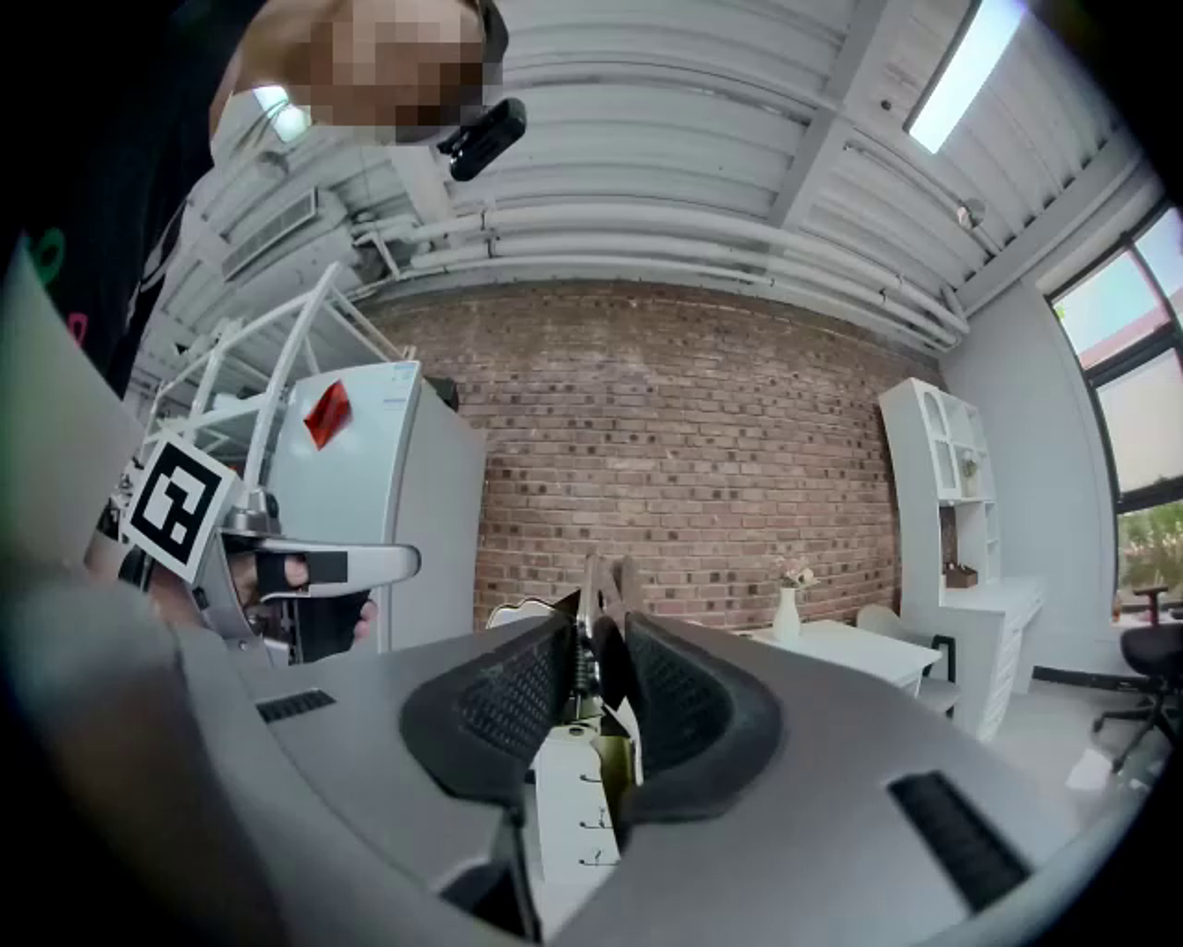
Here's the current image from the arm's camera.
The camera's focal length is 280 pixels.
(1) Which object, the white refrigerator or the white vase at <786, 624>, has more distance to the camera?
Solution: My answer is the white vase.
